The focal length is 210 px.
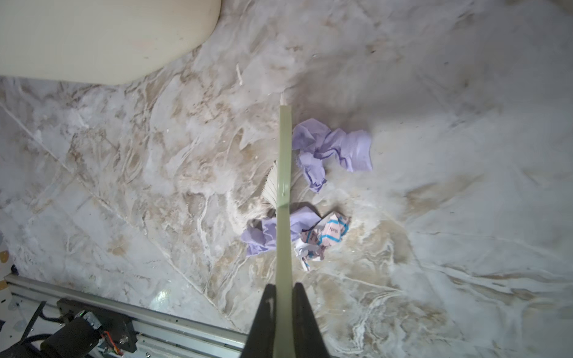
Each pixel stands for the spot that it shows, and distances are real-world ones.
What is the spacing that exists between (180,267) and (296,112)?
0.261 m

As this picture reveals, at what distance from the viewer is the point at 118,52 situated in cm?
16.5

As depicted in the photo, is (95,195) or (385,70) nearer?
(385,70)

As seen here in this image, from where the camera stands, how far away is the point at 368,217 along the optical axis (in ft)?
0.650

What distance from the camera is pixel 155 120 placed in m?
0.244

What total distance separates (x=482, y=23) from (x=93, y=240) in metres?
0.537

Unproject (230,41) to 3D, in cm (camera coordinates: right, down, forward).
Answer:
(-5.3, -12.3, 19.5)

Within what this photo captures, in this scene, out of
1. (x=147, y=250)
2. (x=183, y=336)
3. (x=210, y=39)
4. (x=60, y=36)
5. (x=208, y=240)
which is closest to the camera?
(x=60, y=36)

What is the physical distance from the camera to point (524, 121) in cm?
14.9

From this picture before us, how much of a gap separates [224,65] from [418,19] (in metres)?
0.167

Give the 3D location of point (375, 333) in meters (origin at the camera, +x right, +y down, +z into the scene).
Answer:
(0.097, 0.158, 0.226)

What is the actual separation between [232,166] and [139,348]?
15.77 inches

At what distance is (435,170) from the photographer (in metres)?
0.172

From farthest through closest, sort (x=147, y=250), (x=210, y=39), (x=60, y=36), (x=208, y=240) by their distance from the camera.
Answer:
(x=147, y=250) > (x=208, y=240) > (x=210, y=39) > (x=60, y=36)

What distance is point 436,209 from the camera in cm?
17.9

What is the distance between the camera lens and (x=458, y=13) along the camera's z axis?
0.145m

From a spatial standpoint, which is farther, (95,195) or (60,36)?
(95,195)

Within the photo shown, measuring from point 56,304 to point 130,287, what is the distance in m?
0.252

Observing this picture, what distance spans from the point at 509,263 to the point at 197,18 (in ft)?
1.074

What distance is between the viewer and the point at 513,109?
0.488ft

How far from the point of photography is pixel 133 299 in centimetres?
35.0

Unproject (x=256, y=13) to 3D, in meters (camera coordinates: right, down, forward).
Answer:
(-0.027, -0.138, 0.183)
